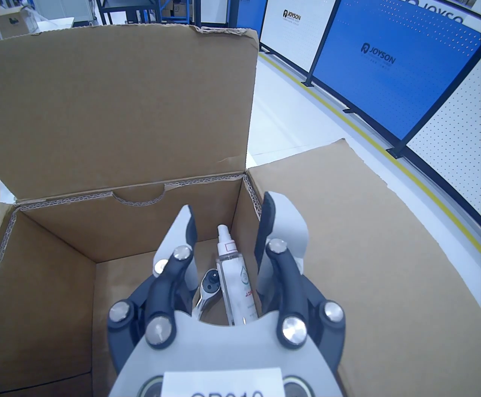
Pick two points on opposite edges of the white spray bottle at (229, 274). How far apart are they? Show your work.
Real size ≈ 3.5 cm
Opposite edges: (219, 277), (246, 271)
Apparent size = sqrt((246 - 219)^2 + (277 - 271)^2) = 28 px
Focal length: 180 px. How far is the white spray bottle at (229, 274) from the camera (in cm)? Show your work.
Distance from the camera = focal length * real size / apparent size = 180 * 3.5 / 28 = 22.5 cm
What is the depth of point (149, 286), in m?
0.078
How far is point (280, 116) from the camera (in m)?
1.802
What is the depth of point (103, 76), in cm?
11.1
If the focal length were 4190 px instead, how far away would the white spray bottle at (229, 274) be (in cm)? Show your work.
Distance from the camera = focal length * real size / apparent size = 4190 * 3.5 / 28 = 523.8 cm
